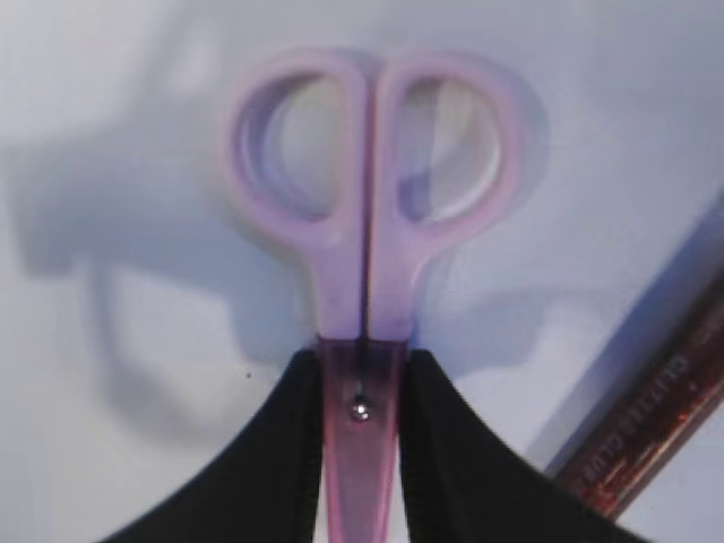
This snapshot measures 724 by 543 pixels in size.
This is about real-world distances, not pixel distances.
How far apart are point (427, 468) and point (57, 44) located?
97 mm

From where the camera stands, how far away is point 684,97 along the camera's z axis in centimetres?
9.9

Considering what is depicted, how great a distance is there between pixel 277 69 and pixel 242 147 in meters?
0.015

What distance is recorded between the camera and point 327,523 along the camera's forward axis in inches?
5.38

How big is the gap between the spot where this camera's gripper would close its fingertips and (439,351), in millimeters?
18

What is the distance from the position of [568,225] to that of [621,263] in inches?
0.55

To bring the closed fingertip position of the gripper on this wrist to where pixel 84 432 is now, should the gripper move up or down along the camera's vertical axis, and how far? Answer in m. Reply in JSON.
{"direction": "down", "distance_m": 0.019}

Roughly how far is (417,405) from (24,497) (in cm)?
11.5

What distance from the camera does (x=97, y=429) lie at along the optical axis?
0.442ft

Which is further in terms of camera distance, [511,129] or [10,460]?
[10,460]

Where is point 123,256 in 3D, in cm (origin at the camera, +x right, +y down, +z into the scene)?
(-5.0, 0.1, 11.6)

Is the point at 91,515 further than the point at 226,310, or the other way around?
the point at 91,515

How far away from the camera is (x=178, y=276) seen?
0.117 m

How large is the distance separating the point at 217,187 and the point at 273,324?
3.2 cm

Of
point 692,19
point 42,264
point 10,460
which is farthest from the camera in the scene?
point 10,460

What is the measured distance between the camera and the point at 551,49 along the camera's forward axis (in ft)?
0.317

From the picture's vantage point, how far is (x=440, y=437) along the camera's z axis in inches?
3.31

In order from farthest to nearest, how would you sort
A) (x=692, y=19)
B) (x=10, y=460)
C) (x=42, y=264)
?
(x=10, y=460)
(x=42, y=264)
(x=692, y=19)

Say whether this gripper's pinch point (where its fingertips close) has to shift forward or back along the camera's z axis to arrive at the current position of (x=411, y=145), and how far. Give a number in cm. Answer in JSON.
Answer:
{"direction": "back", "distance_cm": 2.0}

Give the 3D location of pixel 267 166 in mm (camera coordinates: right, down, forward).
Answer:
(-18, -15, 103)

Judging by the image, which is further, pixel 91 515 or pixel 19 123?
pixel 91 515

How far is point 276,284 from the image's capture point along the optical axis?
116mm

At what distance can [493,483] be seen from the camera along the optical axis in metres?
0.072

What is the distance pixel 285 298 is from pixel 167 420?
0.046m

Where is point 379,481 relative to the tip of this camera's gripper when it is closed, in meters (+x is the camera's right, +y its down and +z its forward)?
(0.005, 0.026, 0.002)

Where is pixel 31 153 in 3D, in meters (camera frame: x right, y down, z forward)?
(-0.064, -0.019, 0.107)

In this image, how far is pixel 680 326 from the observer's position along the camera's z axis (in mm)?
115
